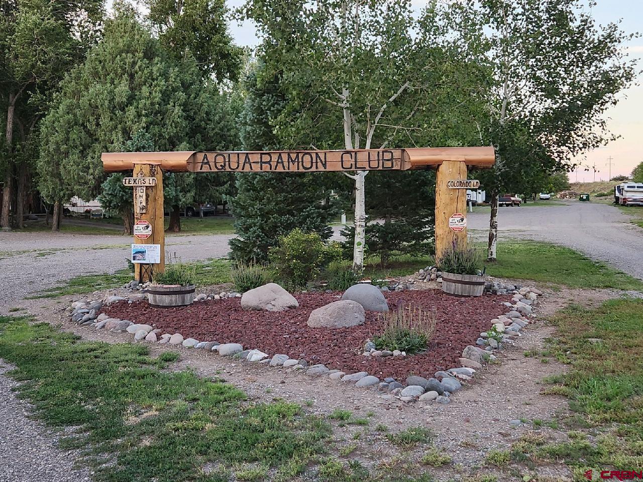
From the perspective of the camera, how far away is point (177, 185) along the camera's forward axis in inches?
1150

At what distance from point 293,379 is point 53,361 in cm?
288

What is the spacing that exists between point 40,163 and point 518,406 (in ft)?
95.1

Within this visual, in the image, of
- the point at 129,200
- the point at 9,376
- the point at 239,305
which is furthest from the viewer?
the point at 129,200

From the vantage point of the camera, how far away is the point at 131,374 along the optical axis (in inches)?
233

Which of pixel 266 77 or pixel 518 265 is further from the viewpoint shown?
pixel 518 265

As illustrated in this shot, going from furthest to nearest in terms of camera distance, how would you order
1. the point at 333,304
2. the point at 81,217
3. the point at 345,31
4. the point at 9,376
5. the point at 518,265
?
the point at 81,217 > the point at 518,265 > the point at 345,31 > the point at 333,304 > the point at 9,376

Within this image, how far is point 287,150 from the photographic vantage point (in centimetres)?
1248

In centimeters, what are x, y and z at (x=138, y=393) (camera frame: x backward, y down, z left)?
(-531, 145, 173)

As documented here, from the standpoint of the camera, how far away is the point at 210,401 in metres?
5.05

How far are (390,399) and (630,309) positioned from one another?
5620 mm

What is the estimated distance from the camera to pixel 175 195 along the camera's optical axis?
93.4ft

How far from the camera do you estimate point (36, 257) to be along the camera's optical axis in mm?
17906

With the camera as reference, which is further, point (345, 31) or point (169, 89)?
point (169, 89)

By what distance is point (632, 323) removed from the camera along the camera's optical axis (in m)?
7.90

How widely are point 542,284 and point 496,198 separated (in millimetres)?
3408

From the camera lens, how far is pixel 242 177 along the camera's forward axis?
527 inches

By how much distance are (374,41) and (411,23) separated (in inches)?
34.3

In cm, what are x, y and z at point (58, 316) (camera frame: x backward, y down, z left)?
(-916, 124, 431)

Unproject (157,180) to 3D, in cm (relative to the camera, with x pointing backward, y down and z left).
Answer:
(-1104, -120, 323)

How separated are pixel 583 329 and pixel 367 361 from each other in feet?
11.4

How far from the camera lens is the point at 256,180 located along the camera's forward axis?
13.1 m

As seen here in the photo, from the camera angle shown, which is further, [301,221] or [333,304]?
[301,221]
